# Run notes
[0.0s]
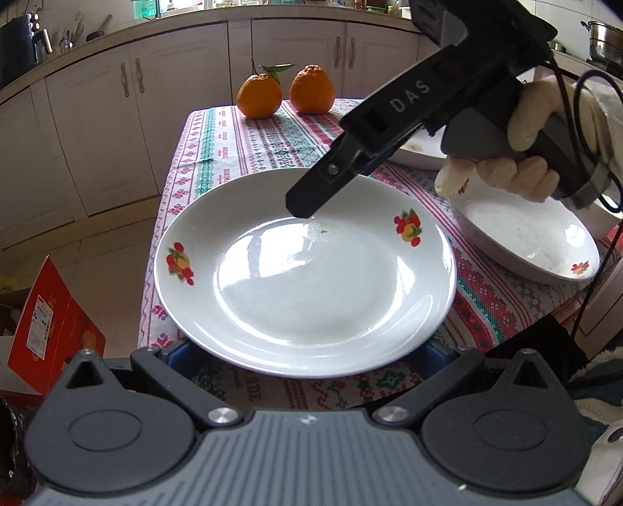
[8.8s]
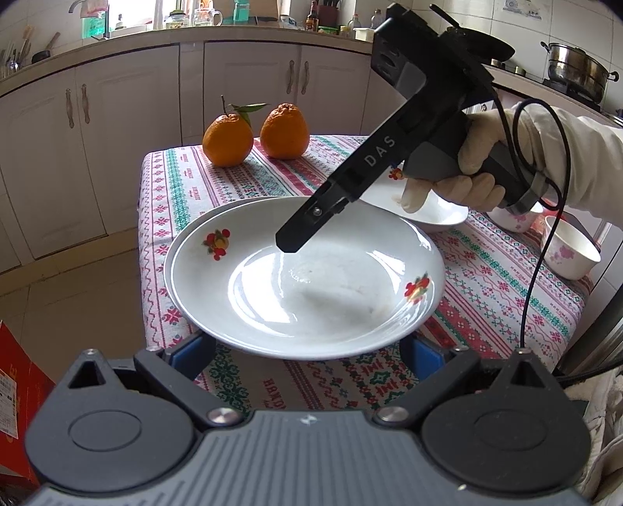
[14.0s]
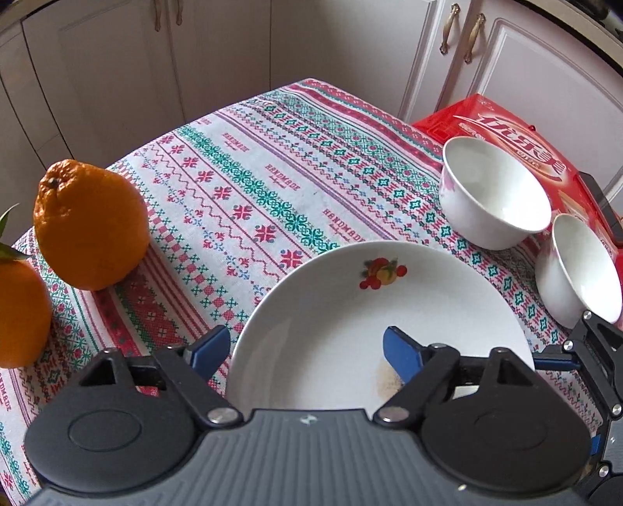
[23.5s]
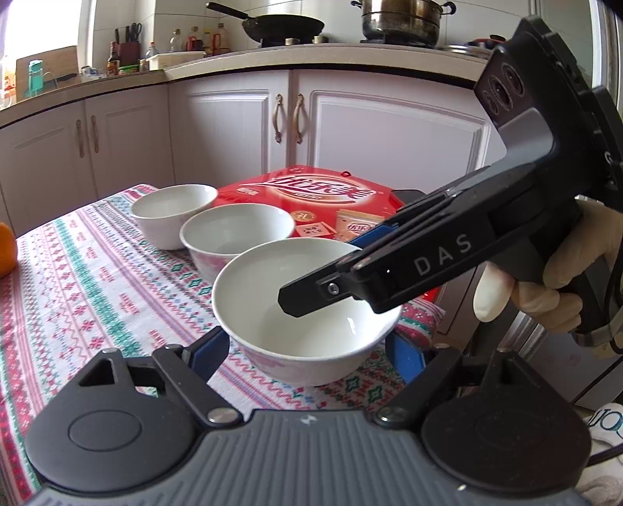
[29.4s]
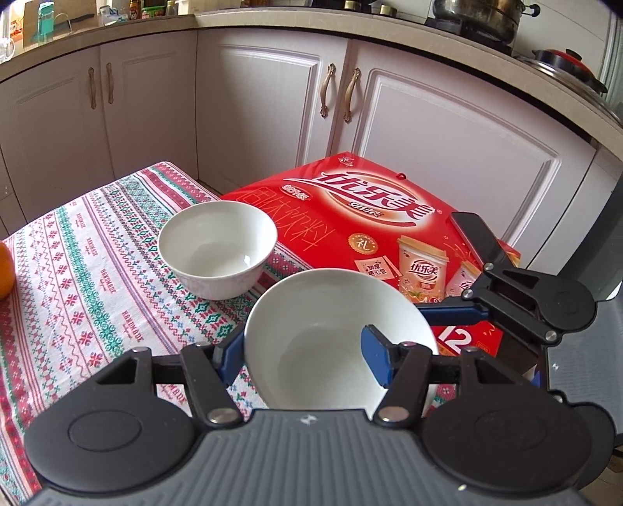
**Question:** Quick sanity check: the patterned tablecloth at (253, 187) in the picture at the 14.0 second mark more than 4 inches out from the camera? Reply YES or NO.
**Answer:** YES

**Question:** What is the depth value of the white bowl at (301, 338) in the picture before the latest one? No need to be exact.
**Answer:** The white bowl at (301, 338) in the picture before the latest one sits about 7 inches away.

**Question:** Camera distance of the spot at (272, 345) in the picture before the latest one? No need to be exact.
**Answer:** 6 inches, roughly.

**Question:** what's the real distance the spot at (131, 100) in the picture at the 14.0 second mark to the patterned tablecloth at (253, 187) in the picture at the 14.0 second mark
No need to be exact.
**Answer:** Around 28 inches.

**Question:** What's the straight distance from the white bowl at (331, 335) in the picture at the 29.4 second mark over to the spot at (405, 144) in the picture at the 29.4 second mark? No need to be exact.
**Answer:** approx 22 inches

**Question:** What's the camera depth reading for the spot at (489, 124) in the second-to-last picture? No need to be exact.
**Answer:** 19 inches.

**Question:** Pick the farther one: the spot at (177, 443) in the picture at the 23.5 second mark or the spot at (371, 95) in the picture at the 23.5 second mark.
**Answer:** Farther: the spot at (371, 95) in the picture at the 23.5 second mark

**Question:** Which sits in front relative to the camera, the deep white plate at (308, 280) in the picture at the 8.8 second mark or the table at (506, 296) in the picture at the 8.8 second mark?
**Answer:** Pretty sure it's the deep white plate.

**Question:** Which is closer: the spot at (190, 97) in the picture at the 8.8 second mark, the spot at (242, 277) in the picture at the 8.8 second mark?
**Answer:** the spot at (242, 277) in the picture at the 8.8 second mark

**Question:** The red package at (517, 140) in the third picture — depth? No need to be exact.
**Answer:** I'd say 14 inches.

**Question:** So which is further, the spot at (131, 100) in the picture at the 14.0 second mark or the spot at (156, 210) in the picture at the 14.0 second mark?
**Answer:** The spot at (131, 100) in the picture at the 14.0 second mark is the farther one.

